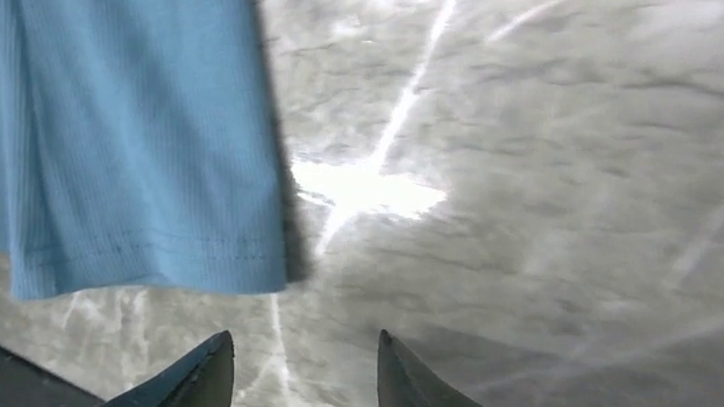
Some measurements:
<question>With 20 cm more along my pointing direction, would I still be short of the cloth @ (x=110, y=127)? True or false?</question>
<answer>false</answer>
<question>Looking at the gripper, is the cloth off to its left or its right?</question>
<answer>left</answer>
